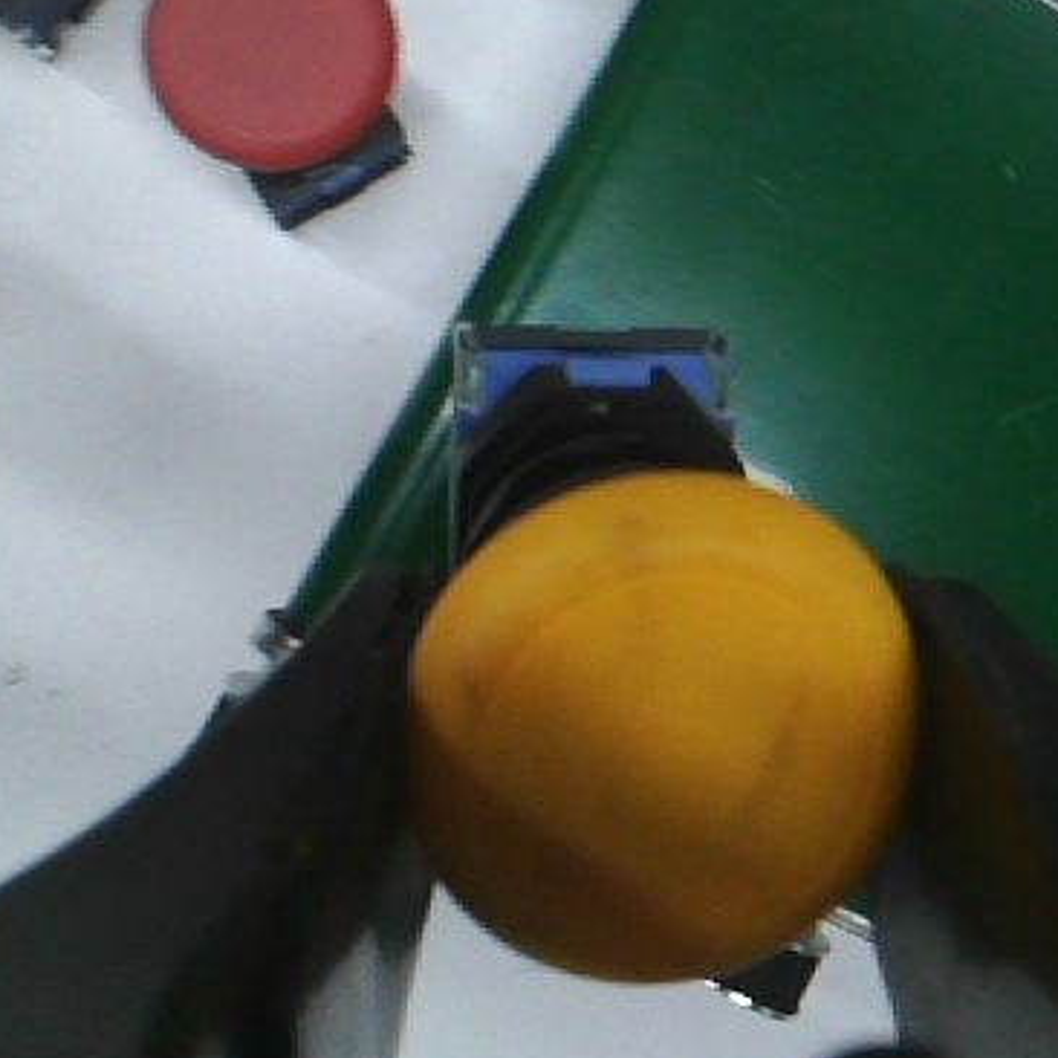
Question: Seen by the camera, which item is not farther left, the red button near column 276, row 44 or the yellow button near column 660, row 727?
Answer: the yellow button

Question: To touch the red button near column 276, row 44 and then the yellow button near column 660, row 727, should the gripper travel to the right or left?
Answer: right

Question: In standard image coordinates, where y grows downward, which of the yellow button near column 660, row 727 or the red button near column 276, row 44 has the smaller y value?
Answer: the red button

